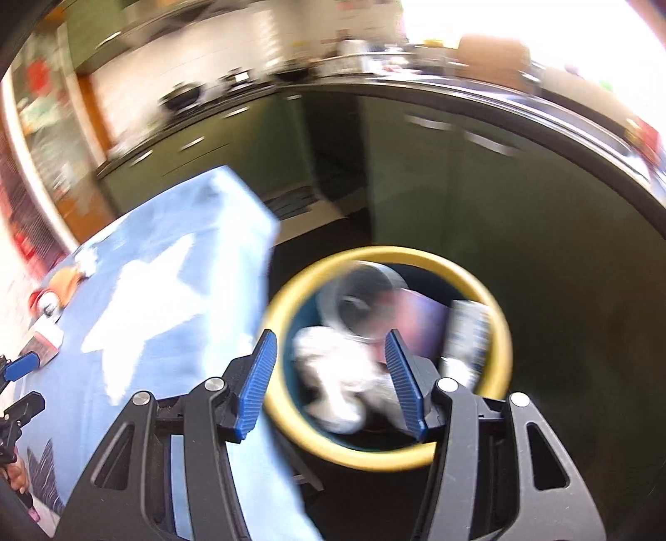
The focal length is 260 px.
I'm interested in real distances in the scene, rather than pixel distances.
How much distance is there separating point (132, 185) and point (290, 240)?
1.084m

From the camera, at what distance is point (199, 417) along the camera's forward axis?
5.8 cm

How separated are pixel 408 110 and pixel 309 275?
52.5cm

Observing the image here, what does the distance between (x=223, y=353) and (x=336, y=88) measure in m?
0.922

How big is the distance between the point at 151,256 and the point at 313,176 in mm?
1358

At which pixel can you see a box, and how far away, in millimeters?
(468, 328), 198 millimeters

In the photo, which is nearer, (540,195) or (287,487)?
(287,487)

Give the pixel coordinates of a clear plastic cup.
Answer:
[366,300]

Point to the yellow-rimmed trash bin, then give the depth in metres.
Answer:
(497, 316), 0.203 metres

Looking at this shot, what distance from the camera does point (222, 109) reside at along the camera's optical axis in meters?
1.174

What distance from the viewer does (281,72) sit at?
1.259 meters

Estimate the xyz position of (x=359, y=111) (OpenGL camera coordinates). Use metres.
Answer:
(0.096, 0.528, -0.717)

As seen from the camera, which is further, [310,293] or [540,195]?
[540,195]

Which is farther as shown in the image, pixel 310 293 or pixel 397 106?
pixel 397 106

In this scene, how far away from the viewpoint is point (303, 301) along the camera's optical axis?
0.917 feet

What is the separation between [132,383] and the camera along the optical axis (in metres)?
0.166

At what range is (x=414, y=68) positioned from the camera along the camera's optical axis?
84.2cm

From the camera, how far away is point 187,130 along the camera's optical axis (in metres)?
1.155

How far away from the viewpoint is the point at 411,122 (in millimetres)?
523

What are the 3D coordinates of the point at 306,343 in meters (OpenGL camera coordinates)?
(-0.025, -0.076, -0.265)
